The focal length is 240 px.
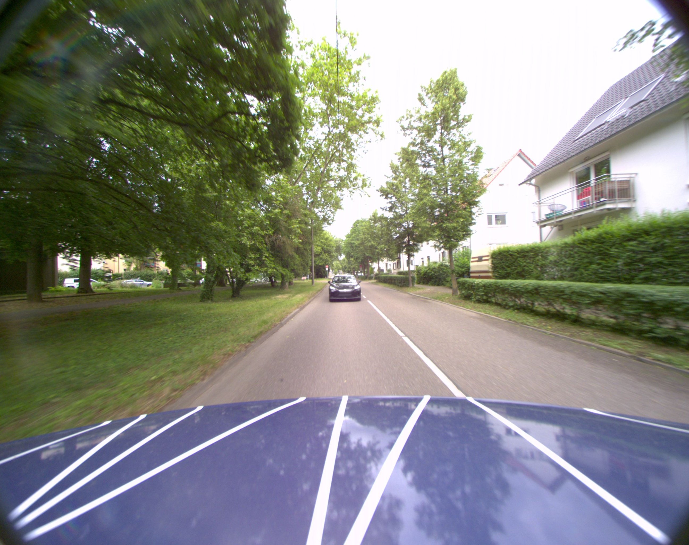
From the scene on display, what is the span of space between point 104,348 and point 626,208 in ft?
58.4

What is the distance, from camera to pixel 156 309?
12.3 metres

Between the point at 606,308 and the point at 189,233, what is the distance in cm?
1118

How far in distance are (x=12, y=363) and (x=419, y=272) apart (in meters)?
26.6

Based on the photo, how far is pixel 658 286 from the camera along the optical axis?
6.69 meters

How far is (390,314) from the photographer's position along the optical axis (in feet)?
31.1

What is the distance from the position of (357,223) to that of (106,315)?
47.8 meters

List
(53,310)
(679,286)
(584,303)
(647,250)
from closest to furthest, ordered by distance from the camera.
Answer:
(584,303) → (679,286) → (647,250) → (53,310)

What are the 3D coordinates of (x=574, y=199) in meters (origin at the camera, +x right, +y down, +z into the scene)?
(11.40, -3.75, 12.08)

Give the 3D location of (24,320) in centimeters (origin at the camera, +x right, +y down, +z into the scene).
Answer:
(-1228, 172, 926)

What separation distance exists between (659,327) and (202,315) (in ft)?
42.3

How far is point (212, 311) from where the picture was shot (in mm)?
11142

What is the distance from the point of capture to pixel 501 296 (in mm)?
8134

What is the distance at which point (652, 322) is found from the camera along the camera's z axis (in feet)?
13.5

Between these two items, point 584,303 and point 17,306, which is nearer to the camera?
point 584,303

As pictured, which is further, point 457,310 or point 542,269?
point 542,269

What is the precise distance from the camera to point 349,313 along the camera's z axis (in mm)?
10014

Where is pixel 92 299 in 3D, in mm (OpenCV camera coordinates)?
(-16756, 1600, 15992)

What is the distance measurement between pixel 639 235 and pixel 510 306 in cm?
400

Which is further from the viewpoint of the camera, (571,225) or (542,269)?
(571,225)

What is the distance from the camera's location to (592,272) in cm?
838

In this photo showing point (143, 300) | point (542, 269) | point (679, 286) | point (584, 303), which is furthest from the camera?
point (143, 300)

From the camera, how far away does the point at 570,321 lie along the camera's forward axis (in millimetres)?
5835
